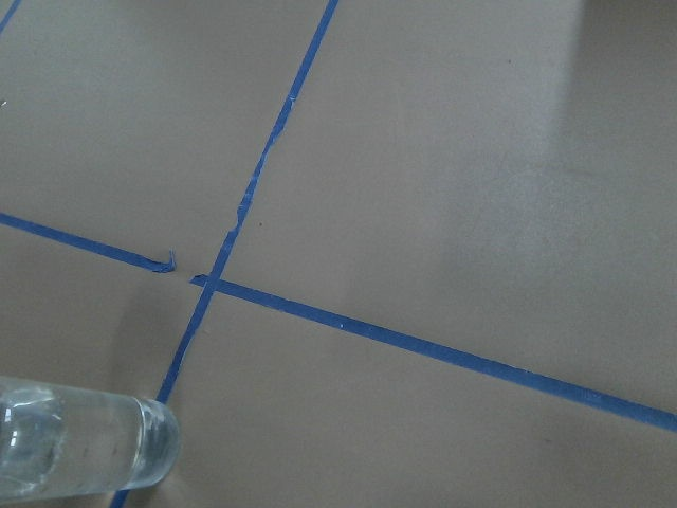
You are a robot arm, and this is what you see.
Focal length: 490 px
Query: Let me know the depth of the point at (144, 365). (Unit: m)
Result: About 0.380 metres
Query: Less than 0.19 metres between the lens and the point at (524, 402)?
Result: Nope
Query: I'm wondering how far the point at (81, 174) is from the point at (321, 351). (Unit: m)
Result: About 0.294 metres
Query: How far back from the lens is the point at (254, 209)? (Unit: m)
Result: About 0.405 metres
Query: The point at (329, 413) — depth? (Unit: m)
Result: About 0.336 metres
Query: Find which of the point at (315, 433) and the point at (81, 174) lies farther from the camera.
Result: The point at (81, 174)
